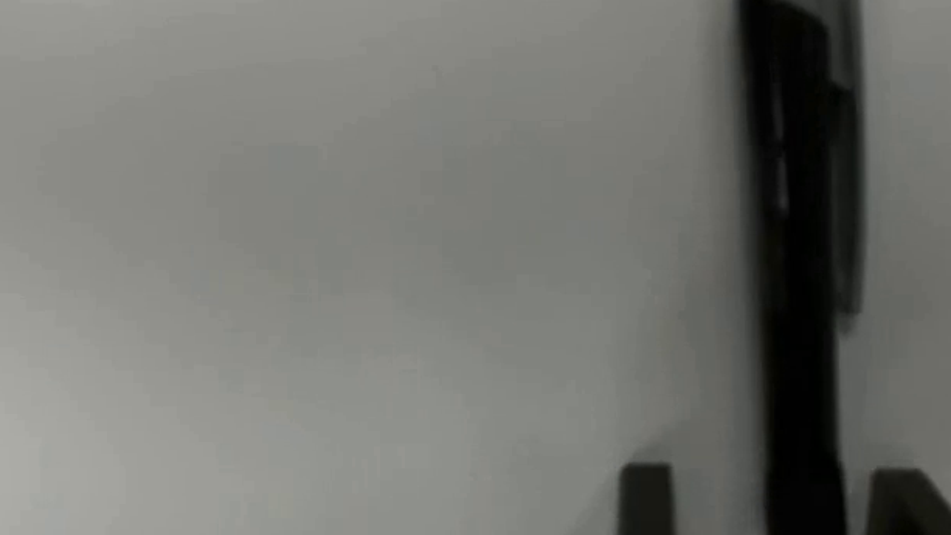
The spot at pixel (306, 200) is 0.000 m above the table.
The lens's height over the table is 0.152 m.
